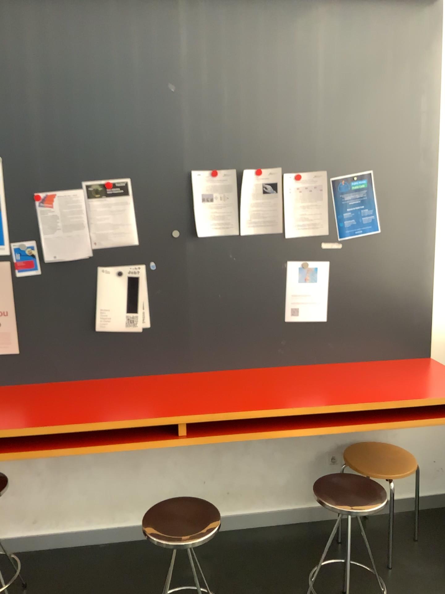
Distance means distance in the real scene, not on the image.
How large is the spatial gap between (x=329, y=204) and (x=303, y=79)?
582 mm

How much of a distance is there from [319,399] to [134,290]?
96 cm

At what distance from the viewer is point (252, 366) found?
2.44 metres

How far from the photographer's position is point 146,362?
237cm

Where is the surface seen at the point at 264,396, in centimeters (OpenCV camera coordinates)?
(18, 45, 213)

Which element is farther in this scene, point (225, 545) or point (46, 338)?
point (225, 545)

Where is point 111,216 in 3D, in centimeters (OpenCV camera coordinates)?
(-50, -34, 227)

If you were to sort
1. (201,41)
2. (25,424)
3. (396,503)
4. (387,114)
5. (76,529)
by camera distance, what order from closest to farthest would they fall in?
(25,424) → (201,41) → (387,114) → (76,529) → (396,503)

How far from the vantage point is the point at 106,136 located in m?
2.21

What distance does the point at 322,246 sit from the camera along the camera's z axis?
2.41 m

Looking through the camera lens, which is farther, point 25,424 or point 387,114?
point 387,114

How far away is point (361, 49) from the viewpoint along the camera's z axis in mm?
2307

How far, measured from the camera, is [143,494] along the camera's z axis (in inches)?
101

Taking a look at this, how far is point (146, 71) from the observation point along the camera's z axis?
7.18 feet

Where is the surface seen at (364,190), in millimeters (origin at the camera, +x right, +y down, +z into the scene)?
(680, -478, 2387)

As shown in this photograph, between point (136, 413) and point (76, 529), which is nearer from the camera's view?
point (136, 413)

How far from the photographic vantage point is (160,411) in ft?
6.55

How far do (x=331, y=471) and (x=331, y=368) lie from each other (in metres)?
0.63

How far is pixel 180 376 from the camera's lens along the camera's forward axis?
7.68 feet

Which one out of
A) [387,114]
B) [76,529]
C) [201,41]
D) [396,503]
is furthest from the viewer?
[396,503]

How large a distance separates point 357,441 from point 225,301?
3.47 ft

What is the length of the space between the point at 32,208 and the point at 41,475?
1304mm

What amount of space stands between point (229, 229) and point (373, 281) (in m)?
0.77
